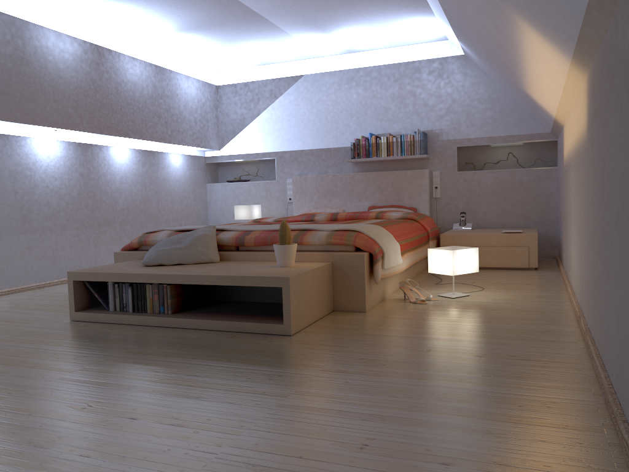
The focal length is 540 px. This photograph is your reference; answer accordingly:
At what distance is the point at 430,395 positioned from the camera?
1897 mm

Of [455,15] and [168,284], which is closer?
[168,284]

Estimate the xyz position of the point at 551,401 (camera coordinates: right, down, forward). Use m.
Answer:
(0.78, 0.55, 1.80)

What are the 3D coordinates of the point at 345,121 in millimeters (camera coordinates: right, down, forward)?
(366, -1351, 6423)

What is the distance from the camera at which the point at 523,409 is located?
1744 millimetres

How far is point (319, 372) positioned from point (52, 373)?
3.69ft

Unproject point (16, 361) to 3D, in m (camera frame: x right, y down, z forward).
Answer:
(-1.37, 0.57, 2.50)

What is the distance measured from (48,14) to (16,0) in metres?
0.31

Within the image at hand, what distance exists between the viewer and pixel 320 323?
10.0ft

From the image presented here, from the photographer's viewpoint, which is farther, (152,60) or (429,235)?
(152,60)

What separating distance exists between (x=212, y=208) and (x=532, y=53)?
191 inches

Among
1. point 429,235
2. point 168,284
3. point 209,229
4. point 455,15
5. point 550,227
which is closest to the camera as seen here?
point 168,284

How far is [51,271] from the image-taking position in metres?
4.87

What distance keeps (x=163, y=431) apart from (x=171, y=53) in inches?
207

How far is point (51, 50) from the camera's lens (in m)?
4.60

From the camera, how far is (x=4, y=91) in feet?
13.8

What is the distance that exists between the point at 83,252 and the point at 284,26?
2.92 metres

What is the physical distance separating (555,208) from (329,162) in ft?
8.38

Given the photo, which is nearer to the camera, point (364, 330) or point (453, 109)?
point (364, 330)

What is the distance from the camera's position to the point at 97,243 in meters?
5.39

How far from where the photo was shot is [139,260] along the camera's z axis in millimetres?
3882

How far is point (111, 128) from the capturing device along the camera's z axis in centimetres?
526

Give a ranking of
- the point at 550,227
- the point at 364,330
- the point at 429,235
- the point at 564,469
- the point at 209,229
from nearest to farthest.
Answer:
the point at 564,469
the point at 364,330
the point at 209,229
the point at 429,235
the point at 550,227
